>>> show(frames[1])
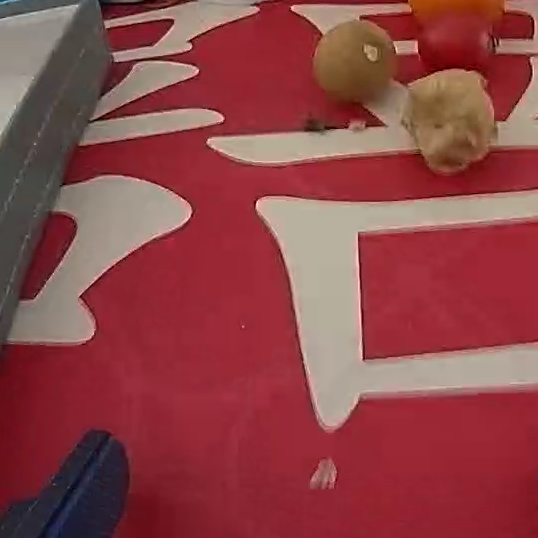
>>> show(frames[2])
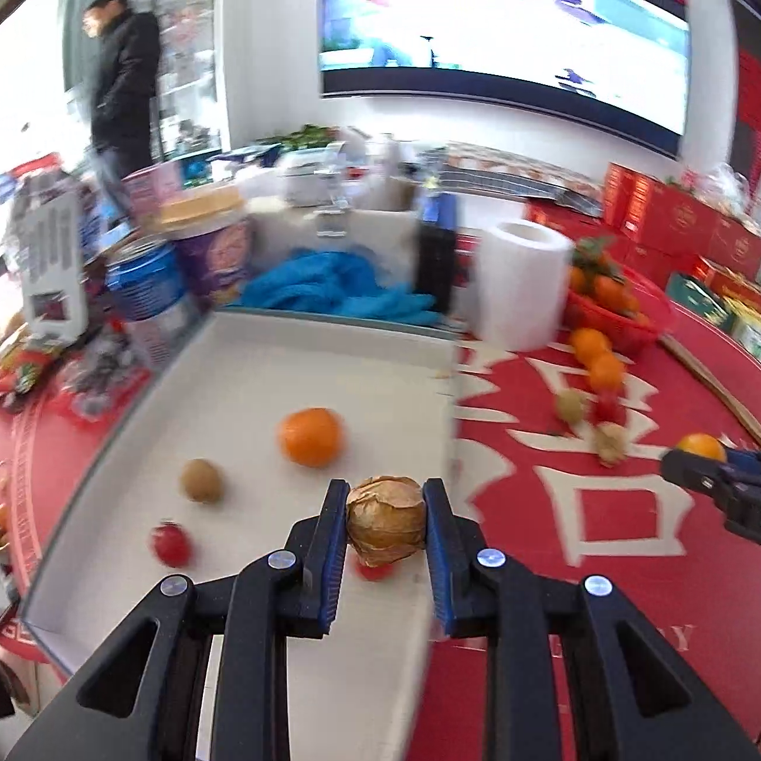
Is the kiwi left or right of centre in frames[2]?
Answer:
left
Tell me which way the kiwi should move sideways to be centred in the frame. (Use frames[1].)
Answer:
left
